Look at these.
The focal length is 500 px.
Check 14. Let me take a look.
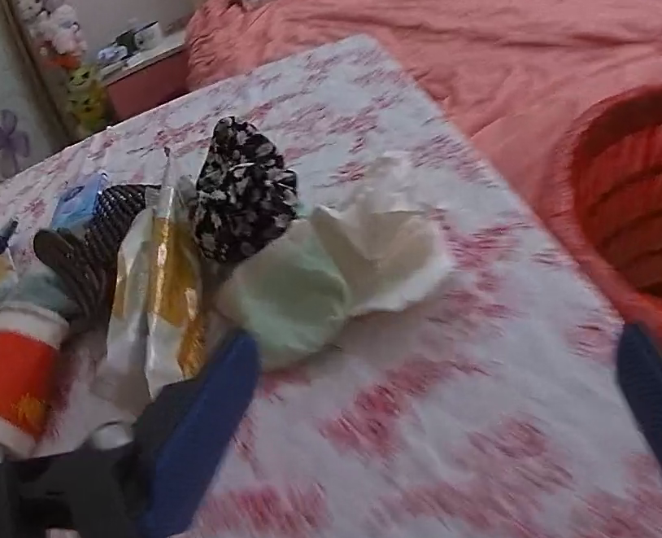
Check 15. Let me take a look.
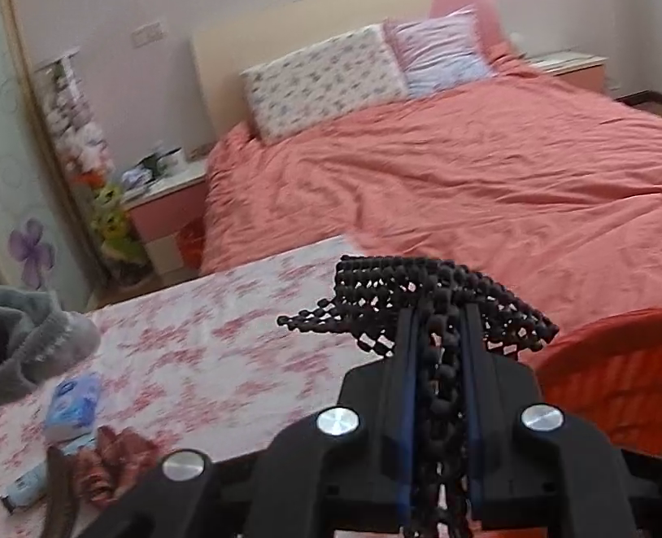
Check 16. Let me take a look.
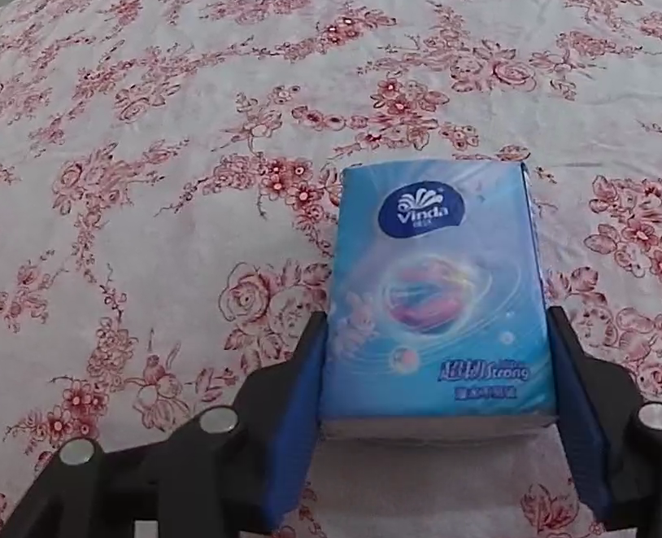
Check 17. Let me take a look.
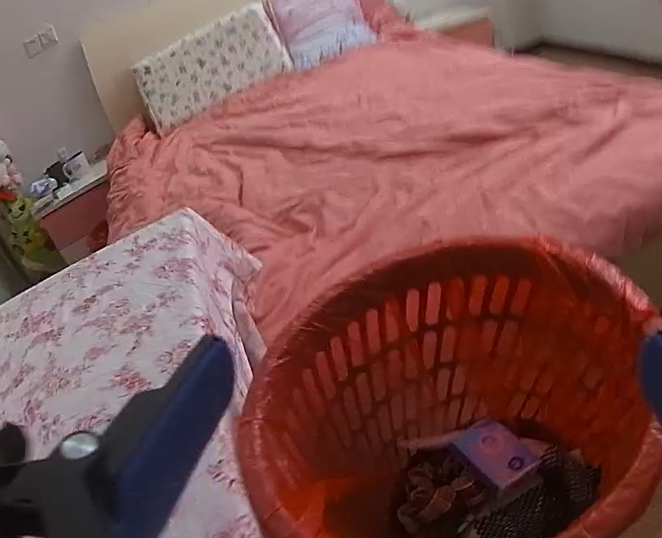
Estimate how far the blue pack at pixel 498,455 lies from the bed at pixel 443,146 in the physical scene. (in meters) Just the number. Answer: 0.835
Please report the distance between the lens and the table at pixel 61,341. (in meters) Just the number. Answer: 0.473
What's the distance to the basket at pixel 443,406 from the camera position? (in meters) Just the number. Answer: 0.486
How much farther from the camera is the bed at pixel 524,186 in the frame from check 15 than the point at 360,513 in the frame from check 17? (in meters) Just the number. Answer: 0.773
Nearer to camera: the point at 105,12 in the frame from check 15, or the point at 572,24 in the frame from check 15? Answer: point at 105,12 in the frame from check 15
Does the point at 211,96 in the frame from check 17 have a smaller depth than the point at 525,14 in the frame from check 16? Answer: no
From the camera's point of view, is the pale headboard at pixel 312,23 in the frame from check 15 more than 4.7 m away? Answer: no
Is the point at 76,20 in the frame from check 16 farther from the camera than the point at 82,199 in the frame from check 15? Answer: no
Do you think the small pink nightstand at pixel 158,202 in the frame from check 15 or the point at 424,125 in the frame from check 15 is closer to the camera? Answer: point at 424,125 in the frame from check 15
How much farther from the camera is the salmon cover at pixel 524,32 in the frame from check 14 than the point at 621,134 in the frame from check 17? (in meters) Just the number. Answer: 0.179
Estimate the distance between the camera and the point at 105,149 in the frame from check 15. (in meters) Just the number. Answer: 2.219
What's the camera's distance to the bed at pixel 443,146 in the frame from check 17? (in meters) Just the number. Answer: 1.123
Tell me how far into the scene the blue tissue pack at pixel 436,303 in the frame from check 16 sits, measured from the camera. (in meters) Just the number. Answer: 0.104
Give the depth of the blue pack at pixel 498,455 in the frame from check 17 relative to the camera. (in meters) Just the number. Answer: 0.441
